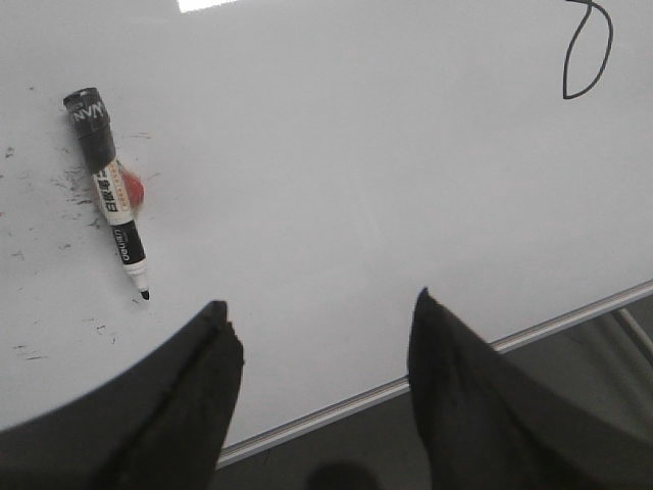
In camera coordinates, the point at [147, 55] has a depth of 307 mm.
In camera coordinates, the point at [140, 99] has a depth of 315 mm.
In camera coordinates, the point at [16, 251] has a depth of 324 mm.
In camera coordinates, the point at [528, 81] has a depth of 399 mm.
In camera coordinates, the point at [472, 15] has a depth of 366 mm.
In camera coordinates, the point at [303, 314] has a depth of 409 mm.
